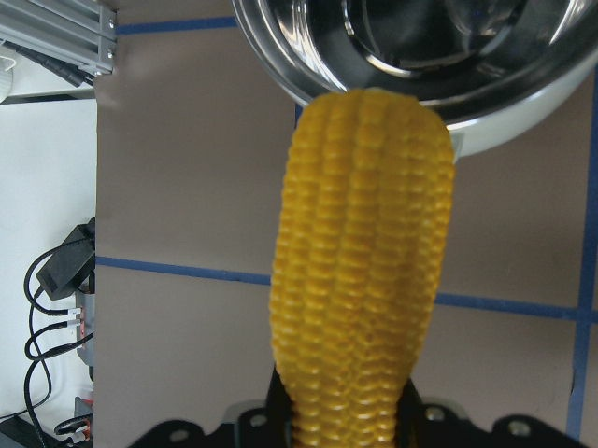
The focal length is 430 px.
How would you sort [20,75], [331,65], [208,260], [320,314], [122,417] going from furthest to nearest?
[20,75], [122,417], [208,260], [331,65], [320,314]

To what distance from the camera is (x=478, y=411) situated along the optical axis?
1.175 ft

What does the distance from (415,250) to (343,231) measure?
0.78 inches

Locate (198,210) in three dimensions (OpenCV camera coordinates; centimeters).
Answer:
(-10.6, -1.3, 43.8)

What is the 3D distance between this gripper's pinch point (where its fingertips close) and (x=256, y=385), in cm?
29.0

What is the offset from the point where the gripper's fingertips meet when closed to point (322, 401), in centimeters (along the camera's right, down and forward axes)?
(-0.6, -1.0, -4.3)

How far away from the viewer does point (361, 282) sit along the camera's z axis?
11.2 centimetres

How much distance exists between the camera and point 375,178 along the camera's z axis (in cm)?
11.1

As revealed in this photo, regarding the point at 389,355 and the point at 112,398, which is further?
the point at 112,398

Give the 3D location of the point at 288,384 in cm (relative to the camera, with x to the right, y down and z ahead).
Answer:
(-0.4, 4.5, 12.1)

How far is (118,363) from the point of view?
483 mm

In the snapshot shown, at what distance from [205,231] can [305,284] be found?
0.335m

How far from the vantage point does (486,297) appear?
35.3cm

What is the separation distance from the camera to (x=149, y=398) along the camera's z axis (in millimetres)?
471

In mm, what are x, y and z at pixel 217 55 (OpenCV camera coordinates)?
(-84, -164, 423)

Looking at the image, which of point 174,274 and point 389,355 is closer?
point 389,355

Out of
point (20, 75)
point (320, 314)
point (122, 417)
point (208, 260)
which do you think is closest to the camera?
point (320, 314)

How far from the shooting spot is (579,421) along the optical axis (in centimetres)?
33.4

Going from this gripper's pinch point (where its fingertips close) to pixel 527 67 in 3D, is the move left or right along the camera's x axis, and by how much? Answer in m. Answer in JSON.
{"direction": "right", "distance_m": 0.103}

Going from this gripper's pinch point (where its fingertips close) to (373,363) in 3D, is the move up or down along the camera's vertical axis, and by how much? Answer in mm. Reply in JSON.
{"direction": "up", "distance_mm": 20}

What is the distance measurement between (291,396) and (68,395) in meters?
0.609

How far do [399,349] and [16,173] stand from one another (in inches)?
26.50

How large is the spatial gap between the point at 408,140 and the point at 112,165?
1.411ft

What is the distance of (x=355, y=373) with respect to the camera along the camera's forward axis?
11.6cm

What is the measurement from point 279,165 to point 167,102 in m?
0.141

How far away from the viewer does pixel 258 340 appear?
423mm
